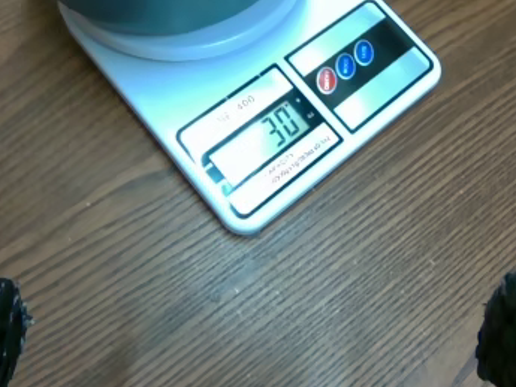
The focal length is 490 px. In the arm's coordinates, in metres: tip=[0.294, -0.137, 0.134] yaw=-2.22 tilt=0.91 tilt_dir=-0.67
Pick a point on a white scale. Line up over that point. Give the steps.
White scale: at (262, 94)
Where the gripper would land: (252, 344)
Offset right in the image ≈ 0.004 m
Offset up in the image ≈ 0.119 m
Image right, in the arm's axes = (cos(yaw), sin(yaw)) = (cos(-2.22), sin(-2.22)) = (-0.605, -0.797)
Image up, in the arm's axes = (-sin(yaw), cos(yaw)) = (0.797, -0.605)
Move = offset right × image right + offset up × image up = 0.004 × (-0.605, -0.797) + 0.119 × (0.797, -0.605) = (0.092, -0.075) m
Target = tip + move = (0.294, -0.137) + (0.092, -0.075) = (0.386, -0.212) m
Distance to move = √(0.092² + (-0.075)²) = 0.119 m
Lined up already (within 0.02 m)? 0.119 ≥ 0.02, so no
